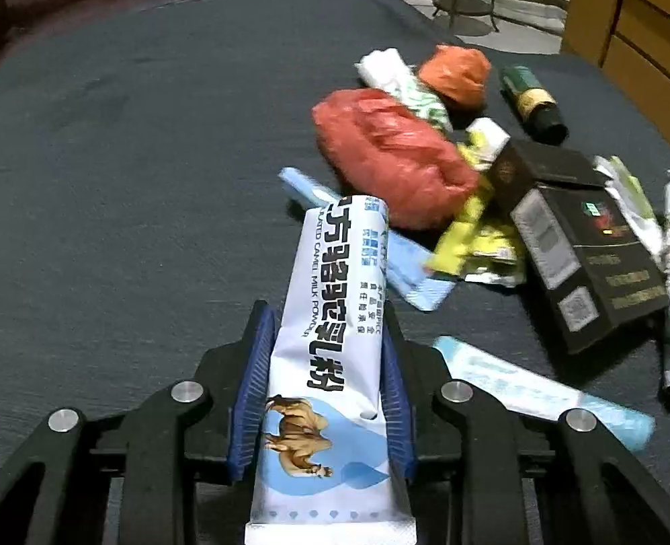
1. Estimate the distance that separates the surface at (433, 13) and the surface at (339, 521). A rough figure will do.
2123 mm
2. Estimate the distance that separates the surface at (504, 375) and the surface at (253, 28). A rough figure will do.
388 mm
3. Estimate the distance that separates the surface at (277, 477) and the surface at (507, 177). A rough figure will do.
136 mm
